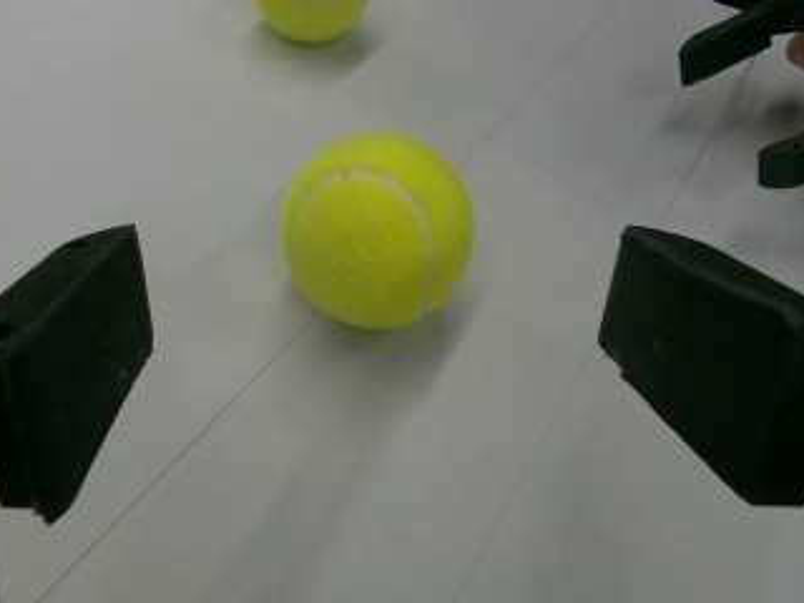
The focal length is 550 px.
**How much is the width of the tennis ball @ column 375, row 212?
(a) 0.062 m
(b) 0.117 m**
a

